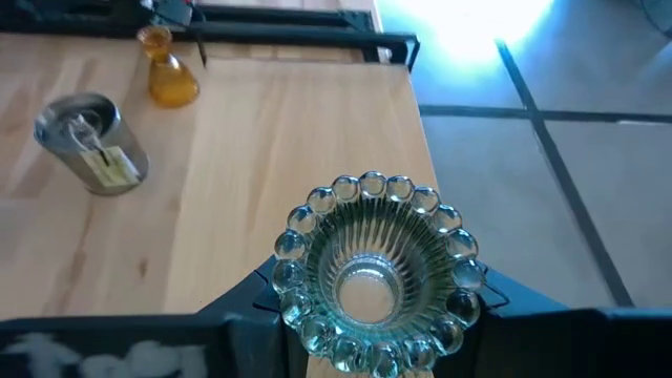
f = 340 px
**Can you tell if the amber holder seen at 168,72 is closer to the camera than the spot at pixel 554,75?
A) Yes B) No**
A

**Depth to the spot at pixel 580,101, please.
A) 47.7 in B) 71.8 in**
B

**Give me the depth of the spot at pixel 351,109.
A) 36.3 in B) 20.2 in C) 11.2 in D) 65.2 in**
B

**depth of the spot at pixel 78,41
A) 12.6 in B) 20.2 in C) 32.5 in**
B

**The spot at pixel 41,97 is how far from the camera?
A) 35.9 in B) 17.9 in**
B

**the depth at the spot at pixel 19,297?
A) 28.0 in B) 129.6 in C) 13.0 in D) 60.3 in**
C

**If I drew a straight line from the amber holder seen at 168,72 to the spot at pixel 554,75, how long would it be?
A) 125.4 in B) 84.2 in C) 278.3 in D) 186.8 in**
B

